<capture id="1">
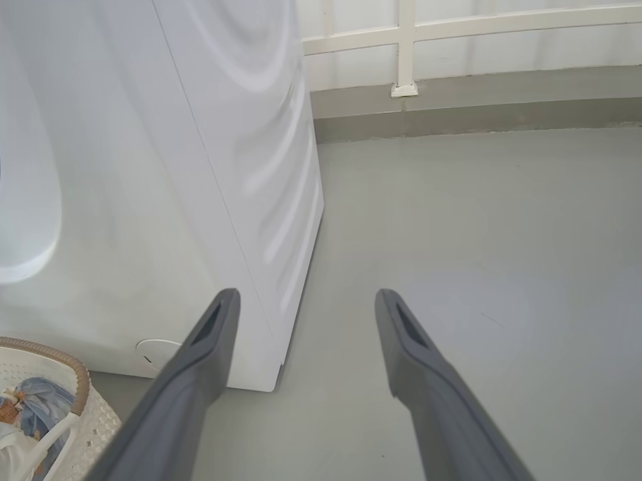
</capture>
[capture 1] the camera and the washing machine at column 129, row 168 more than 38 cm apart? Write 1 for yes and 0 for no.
0
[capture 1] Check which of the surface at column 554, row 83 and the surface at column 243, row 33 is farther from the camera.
The surface at column 554, row 83
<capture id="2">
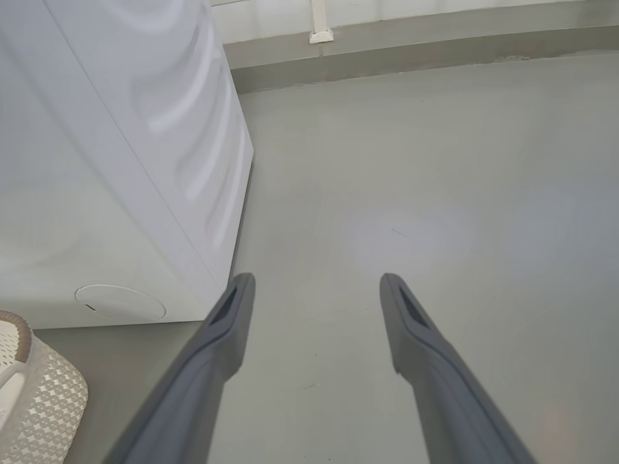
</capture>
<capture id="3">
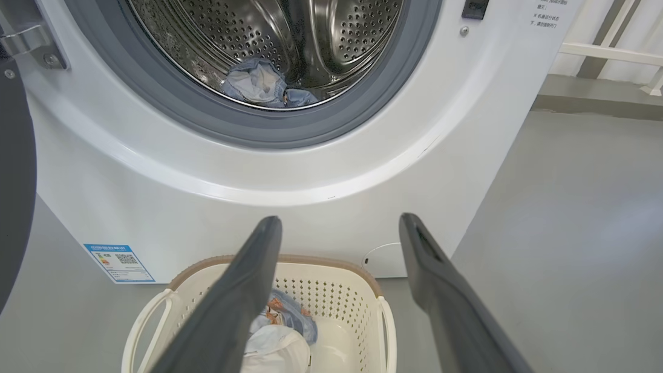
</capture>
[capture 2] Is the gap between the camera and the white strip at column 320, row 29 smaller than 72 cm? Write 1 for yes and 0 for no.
0
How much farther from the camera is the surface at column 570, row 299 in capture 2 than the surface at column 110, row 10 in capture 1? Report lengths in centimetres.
23.3 cm
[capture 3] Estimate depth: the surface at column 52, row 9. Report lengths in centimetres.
About 24.7 cm
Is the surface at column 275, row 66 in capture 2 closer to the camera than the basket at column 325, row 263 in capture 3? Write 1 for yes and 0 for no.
0
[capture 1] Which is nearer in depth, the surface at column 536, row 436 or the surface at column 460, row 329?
The surface at column 536, row 436
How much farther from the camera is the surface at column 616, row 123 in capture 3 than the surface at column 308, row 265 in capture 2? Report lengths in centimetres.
55.6 cm
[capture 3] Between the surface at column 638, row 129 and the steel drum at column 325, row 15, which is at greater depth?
The surface at column 638, row 129
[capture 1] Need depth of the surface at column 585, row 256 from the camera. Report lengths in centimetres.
About 54.6 cm
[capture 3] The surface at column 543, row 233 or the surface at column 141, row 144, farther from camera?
The surface at column 543, row 233
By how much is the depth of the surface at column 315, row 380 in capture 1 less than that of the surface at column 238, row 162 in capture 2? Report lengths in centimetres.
14.1 cm
